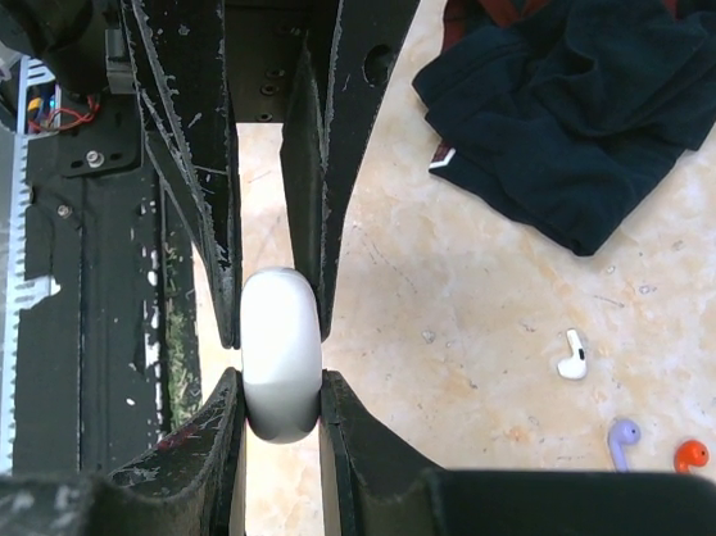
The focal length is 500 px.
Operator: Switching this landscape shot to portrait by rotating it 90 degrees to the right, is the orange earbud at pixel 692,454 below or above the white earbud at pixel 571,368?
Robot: below
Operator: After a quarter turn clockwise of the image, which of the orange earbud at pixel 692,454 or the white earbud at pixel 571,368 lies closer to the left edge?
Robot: the orange earbud
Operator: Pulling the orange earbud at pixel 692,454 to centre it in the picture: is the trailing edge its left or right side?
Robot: right
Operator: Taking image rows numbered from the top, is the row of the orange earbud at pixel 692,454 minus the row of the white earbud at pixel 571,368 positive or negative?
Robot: positive
